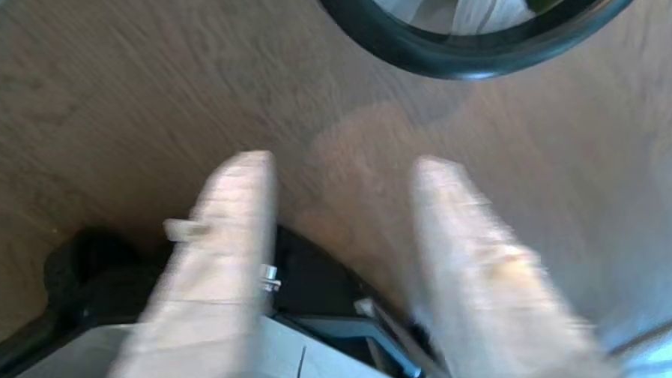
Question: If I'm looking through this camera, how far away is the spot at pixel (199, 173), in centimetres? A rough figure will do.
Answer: 65 centimetres or so.

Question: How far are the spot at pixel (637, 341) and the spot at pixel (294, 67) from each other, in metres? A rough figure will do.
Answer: They're about 1.01 metres apart.

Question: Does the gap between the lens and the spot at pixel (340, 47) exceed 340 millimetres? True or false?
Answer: True

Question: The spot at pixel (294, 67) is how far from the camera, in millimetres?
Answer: It's roughly 600 millimetres from the lens.

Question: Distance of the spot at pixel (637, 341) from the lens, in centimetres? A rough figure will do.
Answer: About 111 centimetres.

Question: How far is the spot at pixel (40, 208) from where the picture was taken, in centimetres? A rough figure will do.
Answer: 63 centimetres, roughly.

